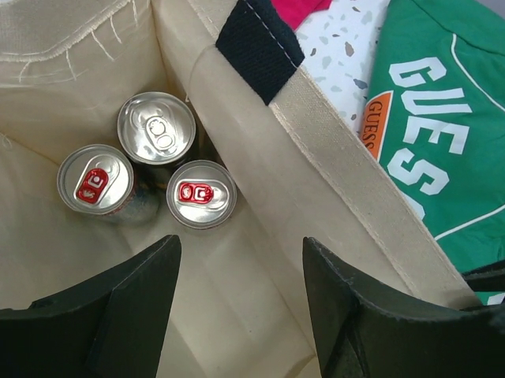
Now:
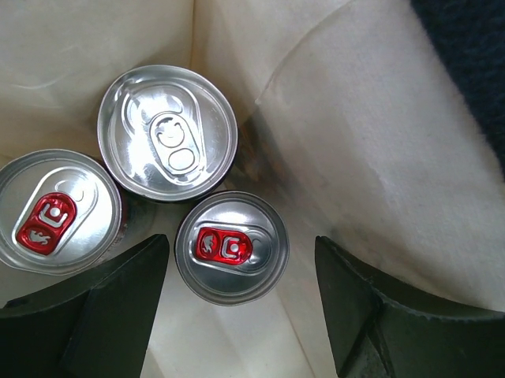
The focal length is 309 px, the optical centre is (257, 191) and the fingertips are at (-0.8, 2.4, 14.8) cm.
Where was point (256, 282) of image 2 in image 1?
[218, 214]
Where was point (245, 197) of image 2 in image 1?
[206, 164]
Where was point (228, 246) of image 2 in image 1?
[198, 193]
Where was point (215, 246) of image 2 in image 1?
[190, 193]
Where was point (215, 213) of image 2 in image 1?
[189, 174]
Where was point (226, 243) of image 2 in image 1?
[197, 191]
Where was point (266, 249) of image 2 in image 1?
[222, 194]
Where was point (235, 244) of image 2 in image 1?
[203, 191]
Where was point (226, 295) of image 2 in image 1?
[200, 224]
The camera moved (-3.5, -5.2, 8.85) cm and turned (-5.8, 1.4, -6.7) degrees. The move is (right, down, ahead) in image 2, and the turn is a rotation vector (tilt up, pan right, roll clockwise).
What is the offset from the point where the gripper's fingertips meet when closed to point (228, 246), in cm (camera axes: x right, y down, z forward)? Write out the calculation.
Same point in image 1: (198, 193)
Lens distortion: small
Corrected for the turn = (198, 193) rotated by (5.8, -1.4, 6.7) degrees = (192, 154)
Disparity in y = 154 - 246 = -92 px
Pixels from centre = 154 - 191 = -37 px
Depth = (focal length · move down - pixels from centre · move ahead) / disparity = (309 · (-5.2) - (-37) · 8.85) / (-92) = (-1606.8 - (-327.45)) / (-92) = -1279.35 / (-92) = 13.9 cm
Right of the camera = (x - centre x) · depth / focal length = (228 - 257) · 13.9 / 309 = -1.3 cm
Down from the camera = (y - centre y) · depth / focal length = (246 - 191) · 13.9 / 309 = 2.5 cm
Offset = (right, down, depth) - fingertips = (-1.3, 2.5, 13.9) - (-0.8, 2.4, 14.8) = (-0.5, 0.1, -0.9) cm
Is that point where the fingertips would close? yes
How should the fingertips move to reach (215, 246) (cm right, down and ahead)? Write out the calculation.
Same point in image 1: (190, 193)
Lens distortion: small
Corrected for the turn = (190, 193) rotated by (5.8, -1.4, 6.7) degrees = (184, 153)
Disparity in y = 153 - 246 = -93 px
Pixels from centre = 153 - 191 = -38 px
Depth = (focal length · move down - pixels from centre · move ahead) / disparity = (309 · (-5.2) - (-38) · 8.85) / (-93) = (-1606.8 - (-336.3)) / (-93) = -1270.5 / (-93) = 13.7 cm
Right of the camera = (x - centre x) · depth / focal length = (215 - 257) · 13.7 / 309 = -1.9 cm
Down from the camera = (y - centre y) · depth / focal length = (246 - 191) · 13.7 / 309 = 2.4 cm
Offset = (right, down, depth) - fingertips = (-1.9, 2.4, 13.7) - (-0.8, 2.4, 14.8) = (-1.1, 0.0, -1.1) cm
Is that point where the fingertips would close? yes
